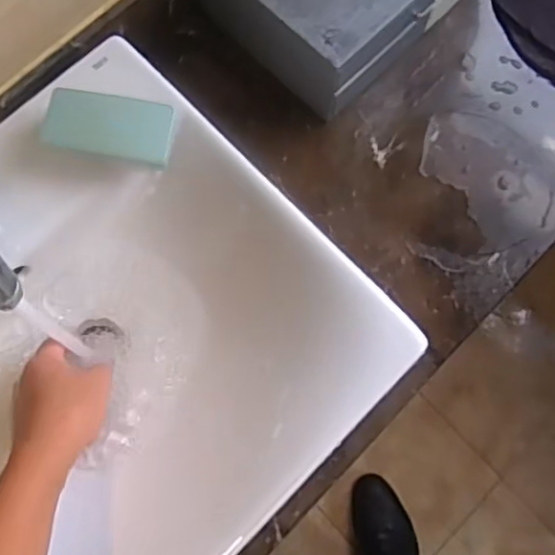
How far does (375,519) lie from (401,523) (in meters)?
0.047

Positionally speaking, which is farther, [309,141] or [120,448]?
[309,141]

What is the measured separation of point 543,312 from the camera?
4.403 feet

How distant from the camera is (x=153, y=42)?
747mm

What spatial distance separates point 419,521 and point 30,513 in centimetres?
94.6

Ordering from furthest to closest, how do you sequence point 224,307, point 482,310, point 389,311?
point 482,310
point 224,307
point 389,311

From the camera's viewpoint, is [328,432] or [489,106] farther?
[489,106]

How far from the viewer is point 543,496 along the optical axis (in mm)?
1275

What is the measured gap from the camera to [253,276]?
1.994 ft

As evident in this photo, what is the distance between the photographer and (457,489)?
49.95 inches

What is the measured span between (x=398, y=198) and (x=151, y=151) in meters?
0.294

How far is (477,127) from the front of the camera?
2.403 feet

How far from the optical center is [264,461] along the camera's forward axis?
0.575 meters

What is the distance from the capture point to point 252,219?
1.973ft

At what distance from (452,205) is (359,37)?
21.8cm

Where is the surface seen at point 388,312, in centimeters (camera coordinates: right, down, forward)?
(9.5, 2.7, 55.7)

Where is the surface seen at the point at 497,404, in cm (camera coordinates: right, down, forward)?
(42.0, 23.5, 129.0)

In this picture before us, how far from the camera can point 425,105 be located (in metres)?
0.739

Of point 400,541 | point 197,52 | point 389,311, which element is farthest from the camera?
point 400,541

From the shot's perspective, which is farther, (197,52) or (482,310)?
(197,52)

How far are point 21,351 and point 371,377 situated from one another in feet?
1.115

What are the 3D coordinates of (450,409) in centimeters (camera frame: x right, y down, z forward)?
(32.9, 24.3, 128.3)

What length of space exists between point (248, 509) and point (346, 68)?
419 millimetres
